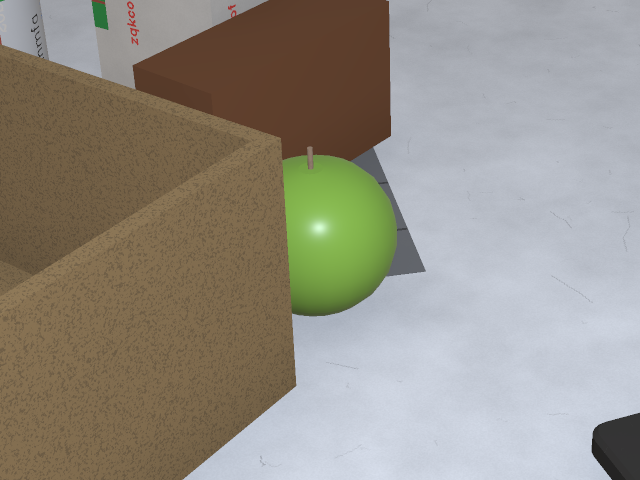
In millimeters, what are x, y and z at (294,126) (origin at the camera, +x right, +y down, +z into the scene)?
(-13, -58, 716)

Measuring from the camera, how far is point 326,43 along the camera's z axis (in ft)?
2.343

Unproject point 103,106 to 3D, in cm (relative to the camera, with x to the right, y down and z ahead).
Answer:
(-9.0, -5.5, 58.2)

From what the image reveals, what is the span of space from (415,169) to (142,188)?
20.8cm

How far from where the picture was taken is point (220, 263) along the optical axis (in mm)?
529

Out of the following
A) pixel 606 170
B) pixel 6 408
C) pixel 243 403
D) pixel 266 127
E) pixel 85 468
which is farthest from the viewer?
pixel 606 170

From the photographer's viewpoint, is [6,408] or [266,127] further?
[266,127]

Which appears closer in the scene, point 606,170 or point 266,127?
point 266,127

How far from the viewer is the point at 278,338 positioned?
577 mm

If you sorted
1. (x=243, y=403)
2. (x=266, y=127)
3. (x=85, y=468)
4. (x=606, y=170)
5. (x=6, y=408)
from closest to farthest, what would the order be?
(x=6, y=408) → (x=85, y=468) → (x=243, y=403) → (x=266, y=127) → (x=606, y=170)

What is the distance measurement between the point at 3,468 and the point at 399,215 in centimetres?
30.2

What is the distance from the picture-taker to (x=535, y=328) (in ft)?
2.061

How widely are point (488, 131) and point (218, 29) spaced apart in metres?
0.168

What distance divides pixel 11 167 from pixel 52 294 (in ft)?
0.657

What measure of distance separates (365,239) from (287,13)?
18.0 cm

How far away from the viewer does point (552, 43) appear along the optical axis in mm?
884

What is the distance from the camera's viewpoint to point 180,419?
1.767 feet

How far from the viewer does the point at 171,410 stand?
532 millimetres

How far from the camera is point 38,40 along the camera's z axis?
2.696 feet

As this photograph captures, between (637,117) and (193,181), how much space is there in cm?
36.7

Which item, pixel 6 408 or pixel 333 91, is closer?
pixel 6 408

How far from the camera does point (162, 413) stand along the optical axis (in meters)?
0.528

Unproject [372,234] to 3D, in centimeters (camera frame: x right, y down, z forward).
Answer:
(2.3, -0.2, 60.9)
